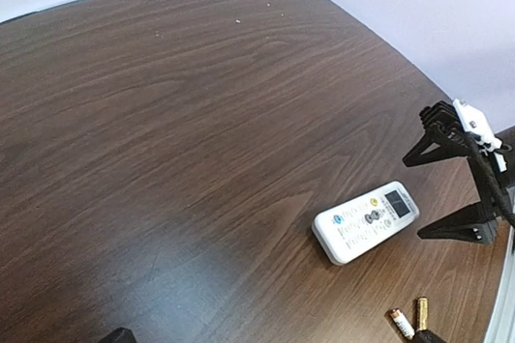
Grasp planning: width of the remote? Around 0.048 meters, I'd say.
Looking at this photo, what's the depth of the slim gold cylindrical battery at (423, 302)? Looks like 0.282 meters.
